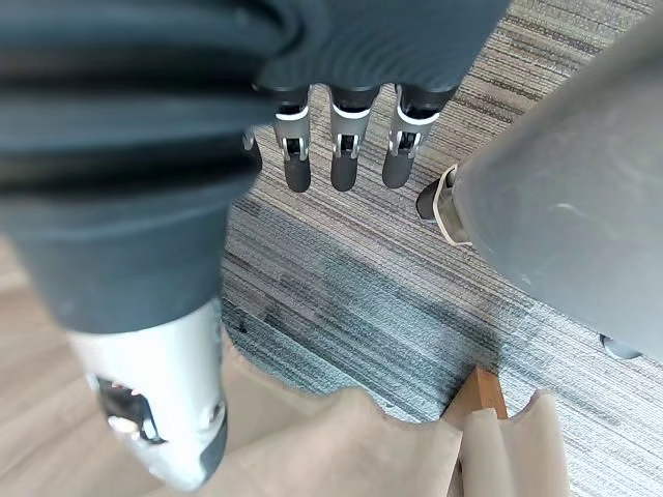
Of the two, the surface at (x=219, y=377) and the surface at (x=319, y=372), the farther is the surface at (x=319, y=372).
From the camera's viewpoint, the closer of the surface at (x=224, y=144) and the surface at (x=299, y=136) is the surface at (x=224, y=144).
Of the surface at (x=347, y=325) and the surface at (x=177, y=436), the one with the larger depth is the surface at (x=347, y=325).
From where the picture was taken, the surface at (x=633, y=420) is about 55.9 cm away.
